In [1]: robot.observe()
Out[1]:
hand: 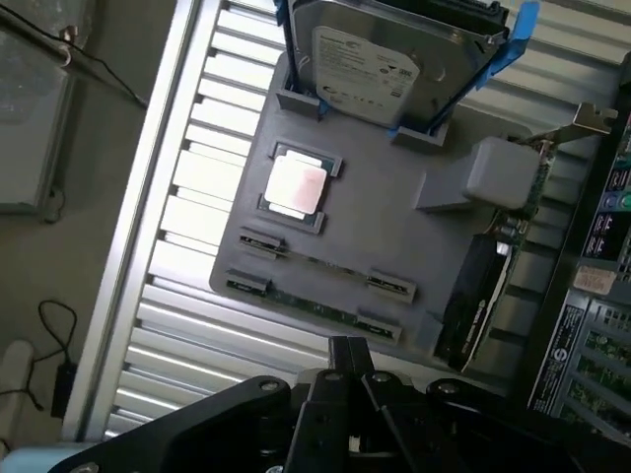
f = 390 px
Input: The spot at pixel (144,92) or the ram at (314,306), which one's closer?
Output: the ram at (314,306)
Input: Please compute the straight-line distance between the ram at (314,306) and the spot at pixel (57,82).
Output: 112.1 centimetres
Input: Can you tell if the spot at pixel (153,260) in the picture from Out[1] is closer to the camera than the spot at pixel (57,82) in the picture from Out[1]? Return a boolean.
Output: true
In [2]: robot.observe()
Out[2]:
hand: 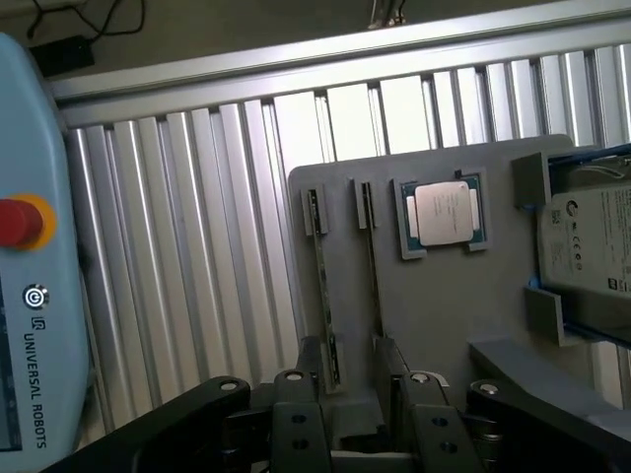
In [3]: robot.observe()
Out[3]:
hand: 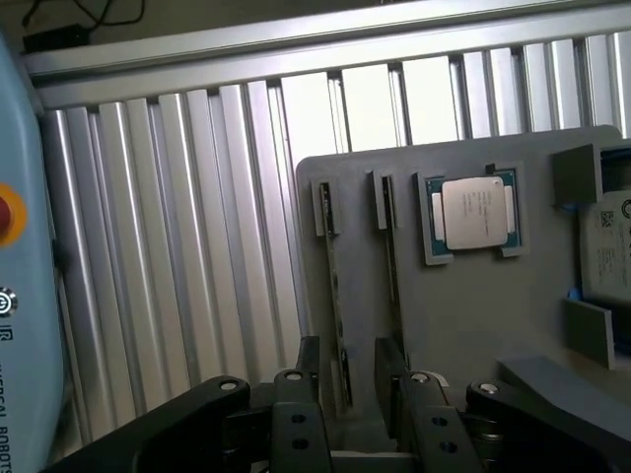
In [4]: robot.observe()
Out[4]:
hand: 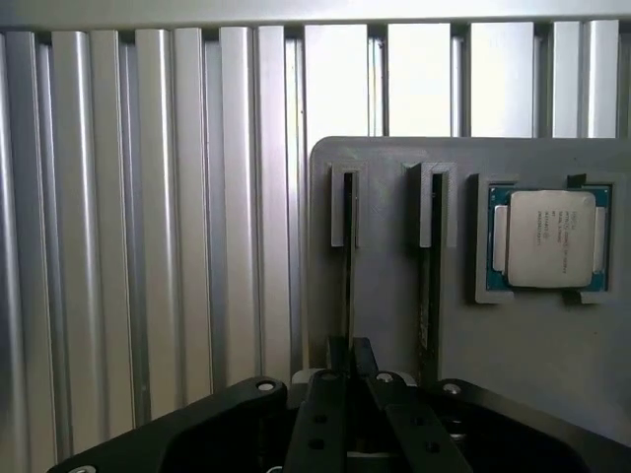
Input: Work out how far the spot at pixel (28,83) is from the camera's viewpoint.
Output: 18.6 centimetres
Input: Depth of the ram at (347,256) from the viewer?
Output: 16.6 centimetres
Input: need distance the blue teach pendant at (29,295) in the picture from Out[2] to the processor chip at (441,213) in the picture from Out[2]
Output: 28.1 centimetres
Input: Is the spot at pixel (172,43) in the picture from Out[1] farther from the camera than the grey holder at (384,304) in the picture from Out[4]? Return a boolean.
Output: true
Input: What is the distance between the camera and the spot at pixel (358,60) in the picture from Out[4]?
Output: 18.5 centimetres
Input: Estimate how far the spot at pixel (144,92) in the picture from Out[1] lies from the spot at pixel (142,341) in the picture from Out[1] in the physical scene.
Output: 106.2 centimetres
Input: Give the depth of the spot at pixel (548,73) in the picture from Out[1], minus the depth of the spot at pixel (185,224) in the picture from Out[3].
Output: 6.0 centimetres
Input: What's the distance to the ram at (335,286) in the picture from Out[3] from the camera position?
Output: 24.2 centimetres
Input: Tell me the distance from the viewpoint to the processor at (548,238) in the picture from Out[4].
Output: 16.7 centimetres
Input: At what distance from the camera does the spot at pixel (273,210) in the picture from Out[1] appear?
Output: 30.9 centimetres
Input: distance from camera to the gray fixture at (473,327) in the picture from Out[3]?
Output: 25.0 centimetres
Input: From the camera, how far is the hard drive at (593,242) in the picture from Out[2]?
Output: 22.1 centimetres
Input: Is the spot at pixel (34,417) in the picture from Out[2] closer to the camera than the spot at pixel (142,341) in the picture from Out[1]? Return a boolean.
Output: true
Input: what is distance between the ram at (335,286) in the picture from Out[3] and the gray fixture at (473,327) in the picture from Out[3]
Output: 9.4 centimetres
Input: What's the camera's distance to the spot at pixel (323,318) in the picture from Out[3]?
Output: 25.4 centimetres
